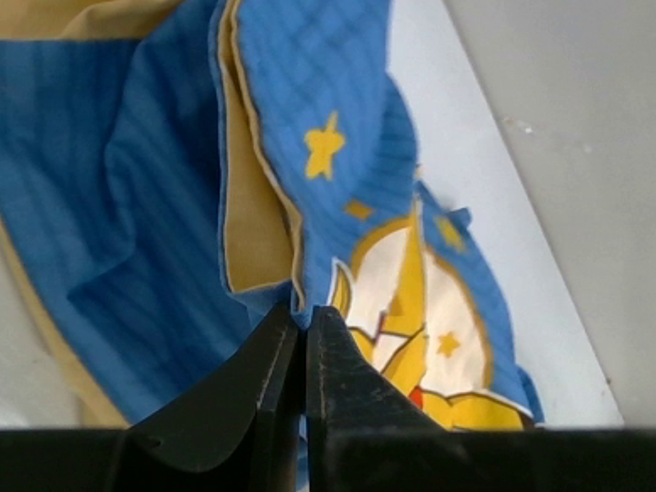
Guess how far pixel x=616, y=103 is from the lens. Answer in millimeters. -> Estimated at 502 mm.
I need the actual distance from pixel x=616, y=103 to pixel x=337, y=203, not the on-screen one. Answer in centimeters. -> Straight line: 34.8 cm.
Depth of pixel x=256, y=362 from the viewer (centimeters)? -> I'd say 10.5 cm.
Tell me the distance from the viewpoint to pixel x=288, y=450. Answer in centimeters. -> Estimated at 11.7 cm.
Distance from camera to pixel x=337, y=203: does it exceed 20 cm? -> yes
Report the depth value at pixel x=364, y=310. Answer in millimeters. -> Its depth is about 268 mm.
